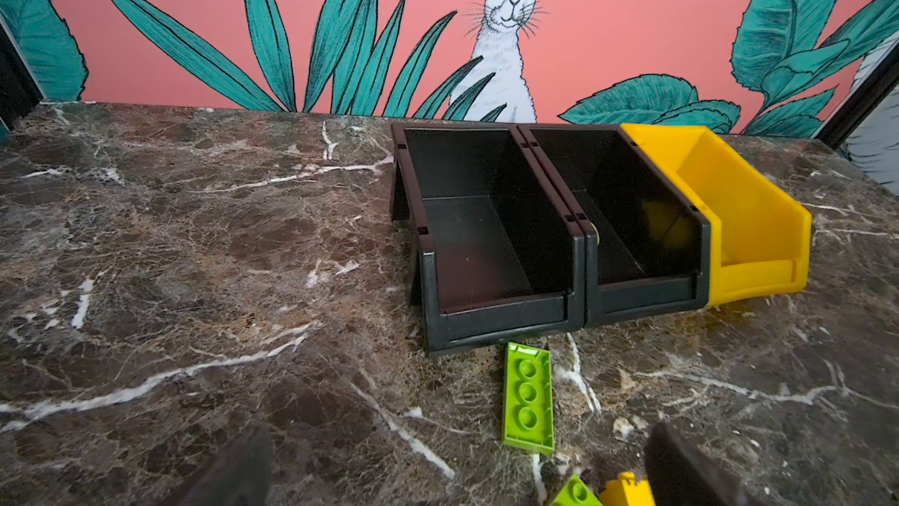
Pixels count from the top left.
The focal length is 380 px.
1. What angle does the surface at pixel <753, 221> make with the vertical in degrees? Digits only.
1
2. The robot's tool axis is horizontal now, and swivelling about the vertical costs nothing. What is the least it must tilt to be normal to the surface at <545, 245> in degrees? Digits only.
1
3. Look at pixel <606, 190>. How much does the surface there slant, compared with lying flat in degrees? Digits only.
88
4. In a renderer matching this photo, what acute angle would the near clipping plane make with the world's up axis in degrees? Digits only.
48
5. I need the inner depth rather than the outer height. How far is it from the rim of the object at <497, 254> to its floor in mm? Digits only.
78
